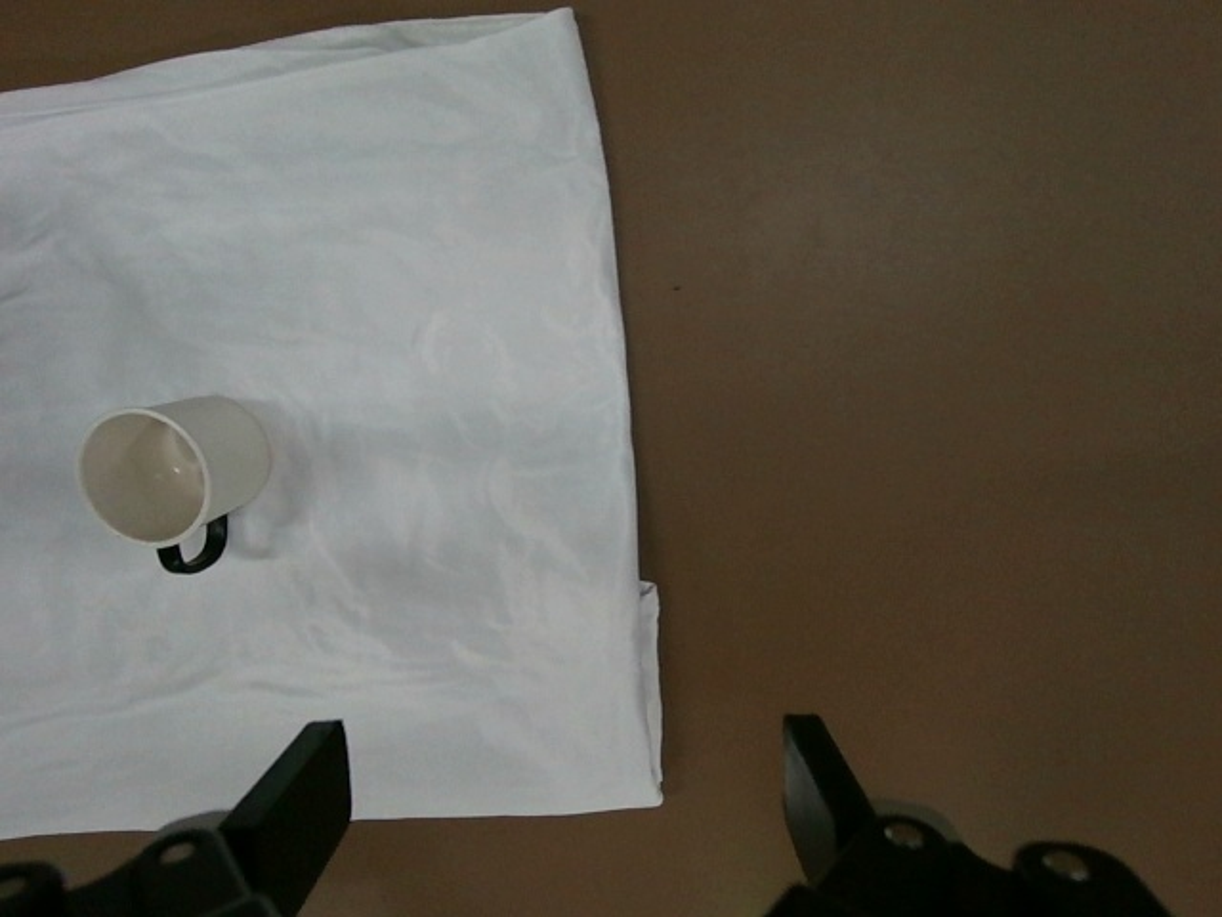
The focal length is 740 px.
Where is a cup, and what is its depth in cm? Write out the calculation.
Location: (167, 469)
Opposite edges: (123, 535), (227, 397)
Apparent size = sqrt((227 - 123)**2 + (535 - 397)**2) = 173 px
Real size ~ 11.6 cm
Depth = focal length * real size / apparent size = 740 * 11.6 / 173 = 49.6 cm
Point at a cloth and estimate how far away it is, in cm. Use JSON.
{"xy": [340, 230], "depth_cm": 53.8}
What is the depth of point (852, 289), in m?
0.538
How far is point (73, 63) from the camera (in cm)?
53.3
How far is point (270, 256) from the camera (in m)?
0.543
